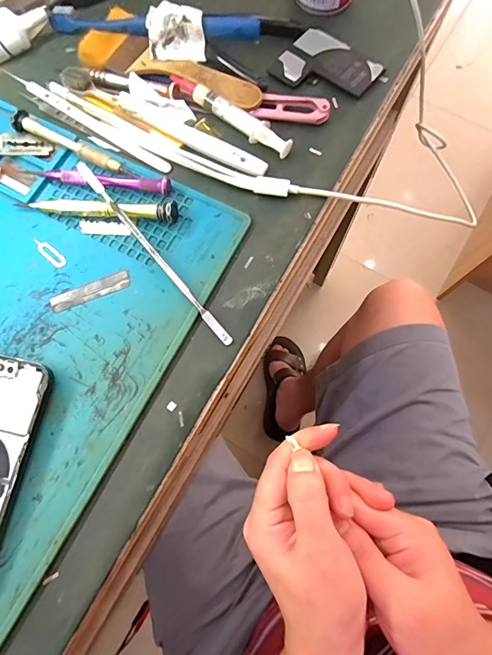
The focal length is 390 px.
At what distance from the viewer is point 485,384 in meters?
1.009

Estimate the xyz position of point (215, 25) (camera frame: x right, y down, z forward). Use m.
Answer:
(-0.024, -0.240, 0.312)

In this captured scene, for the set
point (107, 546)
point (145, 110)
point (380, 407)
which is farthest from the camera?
point (380, 407)

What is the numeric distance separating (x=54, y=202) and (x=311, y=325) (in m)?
0.859

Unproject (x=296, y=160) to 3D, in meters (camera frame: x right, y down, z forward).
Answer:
(0.039, -0.130, 0.307)

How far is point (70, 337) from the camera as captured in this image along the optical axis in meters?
0.273

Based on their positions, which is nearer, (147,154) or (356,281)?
(147,154)

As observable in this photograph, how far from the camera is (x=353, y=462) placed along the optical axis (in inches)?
18.38

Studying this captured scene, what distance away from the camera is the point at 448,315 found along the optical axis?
3.480 ft

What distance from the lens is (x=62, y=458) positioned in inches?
9.94

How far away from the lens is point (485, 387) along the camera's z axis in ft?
3.312

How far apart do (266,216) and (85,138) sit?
0.530ft

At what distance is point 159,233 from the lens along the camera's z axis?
29.2cm

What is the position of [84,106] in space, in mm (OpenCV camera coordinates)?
(-129, -176, 312)

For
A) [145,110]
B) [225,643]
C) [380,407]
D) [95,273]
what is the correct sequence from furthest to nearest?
[380,407]
[225,643]
[145,110]
[95,273]

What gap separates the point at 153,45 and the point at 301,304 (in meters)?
0.800

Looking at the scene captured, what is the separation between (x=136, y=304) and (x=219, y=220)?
87 millimetres

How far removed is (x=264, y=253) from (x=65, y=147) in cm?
17.9

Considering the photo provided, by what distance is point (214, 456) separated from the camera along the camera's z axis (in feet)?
1.537

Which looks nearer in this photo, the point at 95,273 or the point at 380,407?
the point at 95,273

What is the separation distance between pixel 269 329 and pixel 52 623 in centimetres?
29.4

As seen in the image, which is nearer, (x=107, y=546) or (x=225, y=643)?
(x=107, y=546)

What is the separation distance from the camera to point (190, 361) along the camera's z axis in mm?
266
